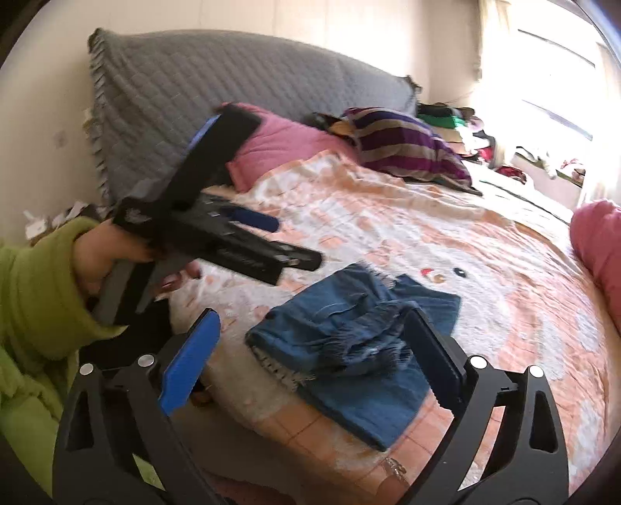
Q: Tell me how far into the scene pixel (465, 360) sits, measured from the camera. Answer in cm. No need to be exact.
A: 7 centimeters
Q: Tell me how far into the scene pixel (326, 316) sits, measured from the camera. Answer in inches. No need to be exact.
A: 10 inches
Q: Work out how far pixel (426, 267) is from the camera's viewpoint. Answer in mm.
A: 411 millimeters
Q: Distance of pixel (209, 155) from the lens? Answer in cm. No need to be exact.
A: 13 centimeters
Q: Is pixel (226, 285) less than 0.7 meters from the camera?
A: Yes
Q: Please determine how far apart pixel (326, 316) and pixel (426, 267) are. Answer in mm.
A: 265 millimeters
